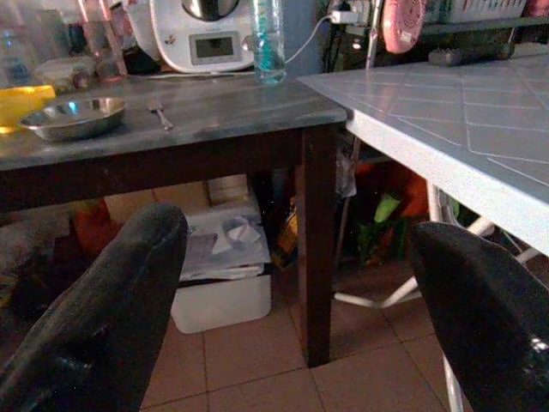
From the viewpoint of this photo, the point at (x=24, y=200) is 0.527 m away.
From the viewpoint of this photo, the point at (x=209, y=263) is 0.951 m away.
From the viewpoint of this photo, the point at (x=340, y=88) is 0.696 m away.
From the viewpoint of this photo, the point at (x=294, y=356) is 0.975 m away.
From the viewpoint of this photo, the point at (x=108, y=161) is 0.525 m away.
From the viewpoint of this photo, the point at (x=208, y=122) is 0.549 m away.
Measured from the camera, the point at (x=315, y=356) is 0.918 m away.
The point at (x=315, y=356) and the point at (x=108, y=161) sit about 0.711 m from each other.
